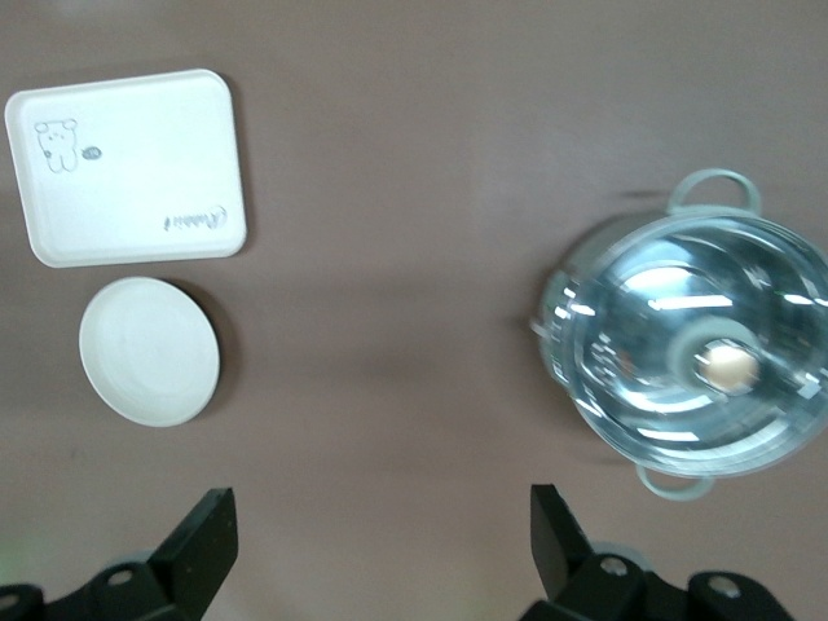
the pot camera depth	40.5cm
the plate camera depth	66.8cm
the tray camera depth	62.6cm
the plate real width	20.2cm
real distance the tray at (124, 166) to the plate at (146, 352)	24.2cm
